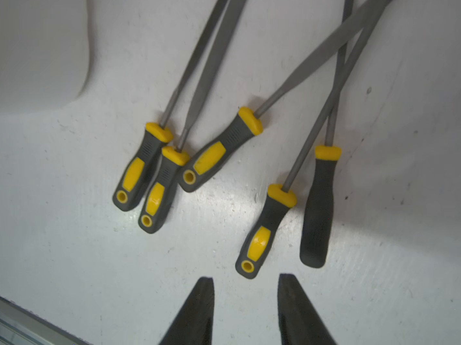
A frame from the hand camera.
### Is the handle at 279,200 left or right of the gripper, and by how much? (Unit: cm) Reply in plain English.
Maybe 2.4 cm to the right.

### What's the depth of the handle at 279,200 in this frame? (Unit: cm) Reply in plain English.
I'd estimate 11.6 cm.

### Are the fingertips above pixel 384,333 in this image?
Yes.

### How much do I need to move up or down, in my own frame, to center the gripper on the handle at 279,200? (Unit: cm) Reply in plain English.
1.7 cm up.

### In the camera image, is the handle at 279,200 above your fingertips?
Yes.

